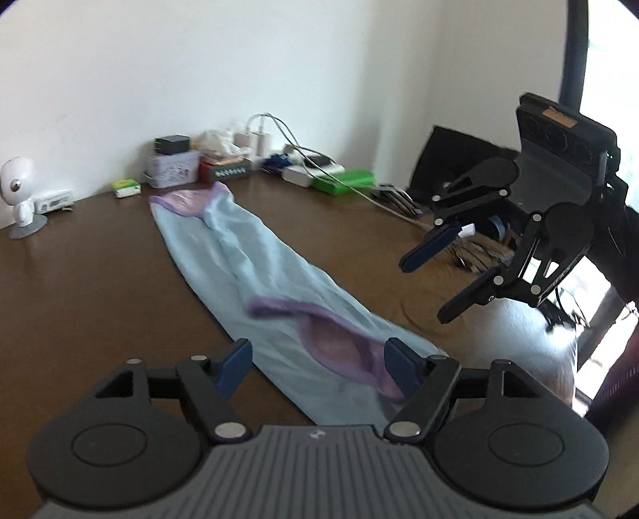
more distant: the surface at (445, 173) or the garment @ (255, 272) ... the surface at (445, 173)
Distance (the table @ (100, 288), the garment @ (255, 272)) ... 18cm
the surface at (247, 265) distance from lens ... 32cm
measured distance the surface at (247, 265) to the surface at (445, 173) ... 84cm
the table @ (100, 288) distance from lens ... 26cm
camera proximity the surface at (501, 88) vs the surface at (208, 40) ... the surface at (208, 40)
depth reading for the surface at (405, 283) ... 35cm
